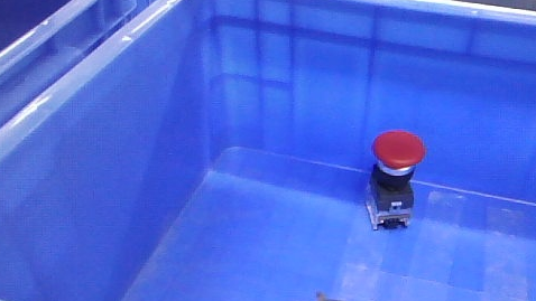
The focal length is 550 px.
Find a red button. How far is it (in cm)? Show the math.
Position in the image: (398, 149)
Endpoints: (374, 152), (424, 146)
Size in pixels = √((424 - 374)² + (152 - 146)²) = 50 px
True size ≈ 3.5 cm
Distance from the camera = focal length × true size / size in pixels = 550 × 3.5 / 50 = 38.5 cm
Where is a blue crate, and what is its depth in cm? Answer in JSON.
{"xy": [169, 201], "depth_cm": 40.9}
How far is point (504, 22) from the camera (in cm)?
35.5
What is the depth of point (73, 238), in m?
0.308
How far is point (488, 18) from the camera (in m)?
0.356
